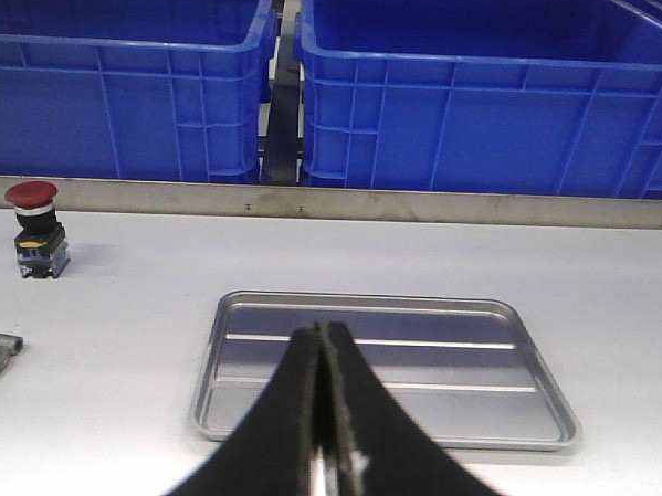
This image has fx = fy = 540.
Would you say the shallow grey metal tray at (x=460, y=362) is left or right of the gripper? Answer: right
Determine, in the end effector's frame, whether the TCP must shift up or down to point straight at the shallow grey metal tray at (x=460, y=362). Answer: down
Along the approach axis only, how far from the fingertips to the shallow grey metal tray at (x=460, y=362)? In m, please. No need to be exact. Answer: 0.23 m
